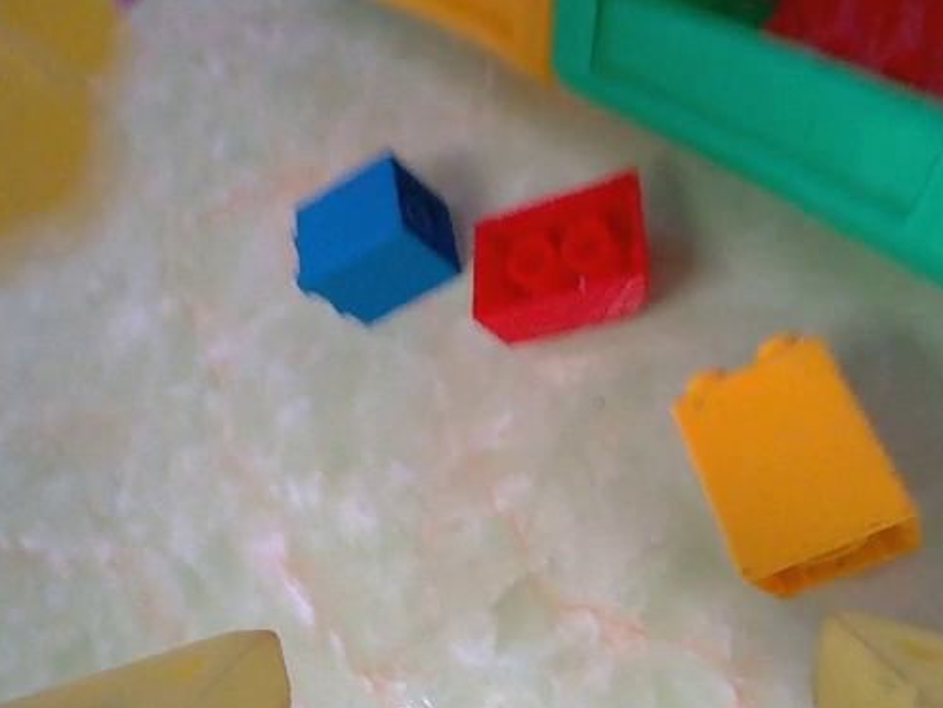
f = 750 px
[request] What's the physical length of the orange lego near (810, 502) (centimeters)? Just the number.
[reply] 4.7
[request] To grasp the orange lego near (810, 502), what opening width is needed (centimeters)? Just the number.
[reply] 3.1
[request] Can the hand, opened 2 centimeters, get around the red lego near (560, 264)? Reply YES or NO.
[reply] NO
[request] Does the blue lego near (373, 239) have a width larger than 2.3 centimeters? Reply YES or NO.
[reply] YES
